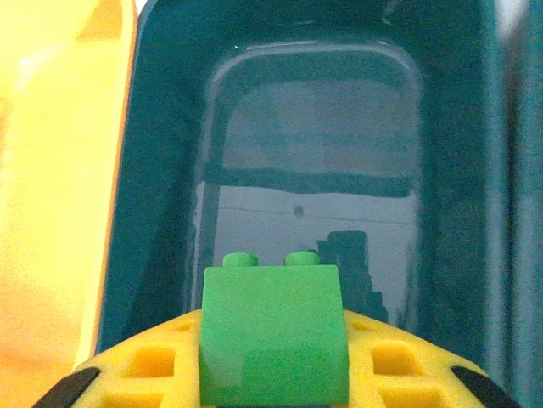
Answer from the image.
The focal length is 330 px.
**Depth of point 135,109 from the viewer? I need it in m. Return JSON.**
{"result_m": 0.164}

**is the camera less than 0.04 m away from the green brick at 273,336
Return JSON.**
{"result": false}

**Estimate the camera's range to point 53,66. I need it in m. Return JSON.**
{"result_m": 0.258}

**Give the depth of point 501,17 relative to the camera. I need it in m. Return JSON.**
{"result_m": 0.131}

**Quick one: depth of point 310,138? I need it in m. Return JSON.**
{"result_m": 0.205}

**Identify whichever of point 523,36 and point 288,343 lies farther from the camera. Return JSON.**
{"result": "point 523,36"}

